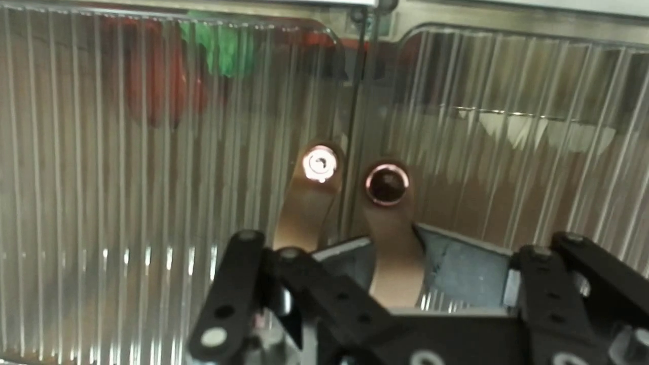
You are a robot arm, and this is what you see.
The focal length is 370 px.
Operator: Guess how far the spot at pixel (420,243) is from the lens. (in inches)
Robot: 5 in
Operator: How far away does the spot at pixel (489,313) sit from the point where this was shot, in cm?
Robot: 9 cm
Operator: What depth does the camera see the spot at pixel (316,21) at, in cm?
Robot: 16 cm
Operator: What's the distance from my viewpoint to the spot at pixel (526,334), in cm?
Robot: 8 cm
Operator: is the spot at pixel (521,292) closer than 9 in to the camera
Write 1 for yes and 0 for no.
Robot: 1
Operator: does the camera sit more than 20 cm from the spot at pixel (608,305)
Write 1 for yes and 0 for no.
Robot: 0
